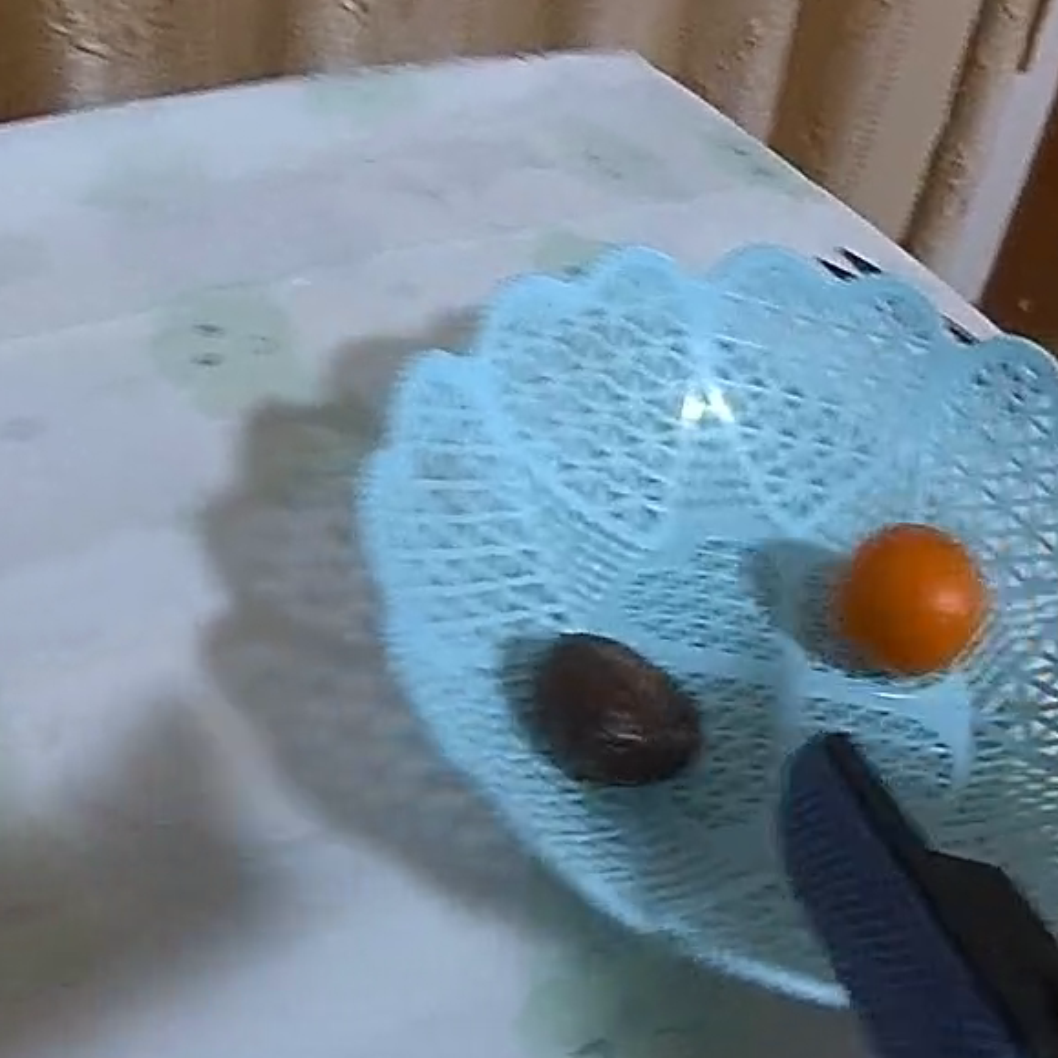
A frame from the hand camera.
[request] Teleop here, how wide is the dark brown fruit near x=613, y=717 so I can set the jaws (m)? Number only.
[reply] 0.035
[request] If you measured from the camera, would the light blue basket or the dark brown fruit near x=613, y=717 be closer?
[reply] dark brown fruit
